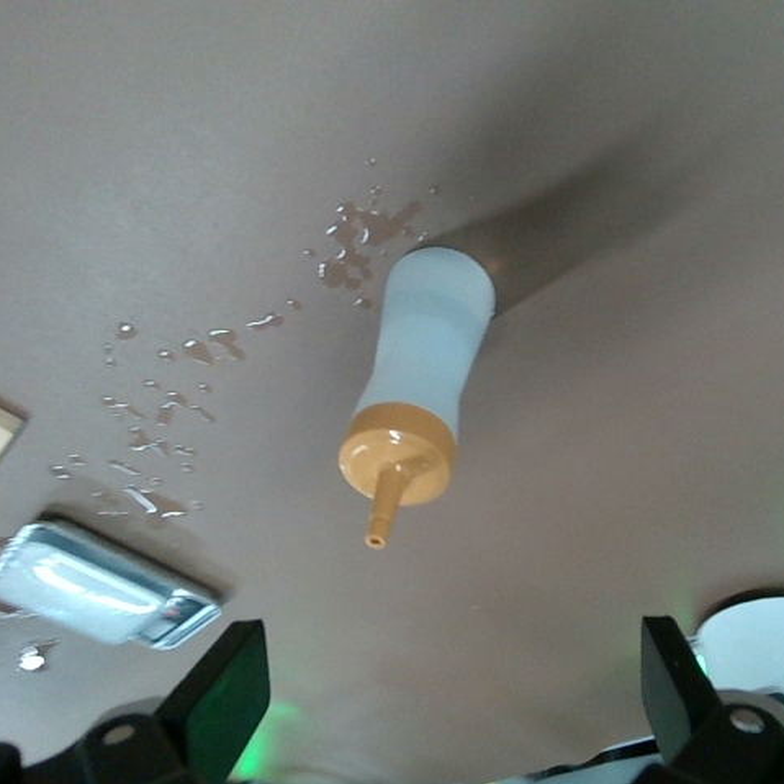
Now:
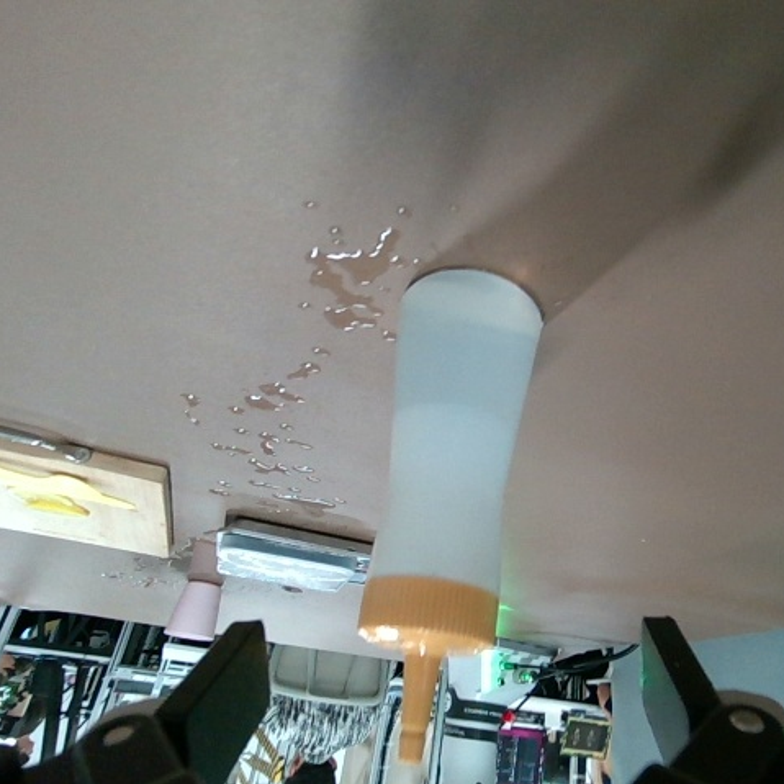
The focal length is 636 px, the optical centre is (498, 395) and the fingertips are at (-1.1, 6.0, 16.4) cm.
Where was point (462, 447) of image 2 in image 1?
[446, 347]
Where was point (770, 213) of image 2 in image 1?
[665, 261]
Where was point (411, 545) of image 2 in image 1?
[399, 390]
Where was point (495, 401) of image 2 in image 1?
[466, 336]
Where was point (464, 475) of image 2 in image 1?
[446, 362]
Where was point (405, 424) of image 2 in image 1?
[402, 325]
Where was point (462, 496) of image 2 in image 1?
[444, 373]
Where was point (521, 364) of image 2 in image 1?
[474, 335]
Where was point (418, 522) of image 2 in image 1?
[412, 377]
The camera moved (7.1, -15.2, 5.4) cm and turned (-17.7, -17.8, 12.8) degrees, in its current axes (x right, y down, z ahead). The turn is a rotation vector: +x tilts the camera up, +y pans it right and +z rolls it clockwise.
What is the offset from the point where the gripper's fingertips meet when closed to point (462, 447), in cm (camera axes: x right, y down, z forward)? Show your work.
Match in image 1: (446, 347)
Lens distortion: small
Corrected for the turn = (446, 347) rotated by (17.7, 17.8, -12.8) degrees = (616, 125)
Shift in y = 125 - 447 = -322 px
Pixels from centre = 125 - 395 = -270 px
Depth = (focal length × move down - pixels from centre × move ahead) / shift = (636 × (-15.2) - (-270) × 5.4) / (-322) = (-9667.2 - (-1458)) / (-322) = -8209.2 / (-322) = 25.5 cm
Right of the camera = (x - centre x) × depth / focal length = (462 - 498) × 25.5 / 636 = -1.4 cm
Down from the camera = (y - centre y) × depth / focal length = (447 - 395) × 25.5 / 636 = 2.1 cm
From the fingertips = (right, down, depth) - fingertips = (-1.4, 2.1, 25.5) - (-1.1, 6.0, 16.4) = (-0.3, -3.9, 9.1) cm
Would the fingertips close on that exact spot? no
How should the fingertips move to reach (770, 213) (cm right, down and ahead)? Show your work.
Match in image 1: (665, 261)
Lens distortion: small
Corrected for the turn = (665, 261) rotated by (17.7, 17.8, -12.8) degrees = (875, -80)
Shift in y = -80 - 213 = -293 px
Pixels from centre = -80 - 395 = -475 px
Depth = (focal length × move down - pixels from centre × move ahead) / shift = (636 × (-15.2) - (-475) × 5.4) / (-293) = (-9667.2 - (-2565)) / (-293) = -7102.2 / (-293) = 24.2 cm
Right of the camera = (x - centre x) × depth / focal length = (770 - 498) × 24.2 / 636 = 10.3 cm
Down from the camera = (y - centre y) × depth / focal length = (213 - 395) × 24.2 / 636 = -6.9 cm
From the fingertips = (right, down, depth) - fingertips = (10.3, -6.9, 24.2) - (-1.1, 6.0, 16.4) = (11.4, -12.9, 7.8) cm
Would the fingertips close on that exact spot? no
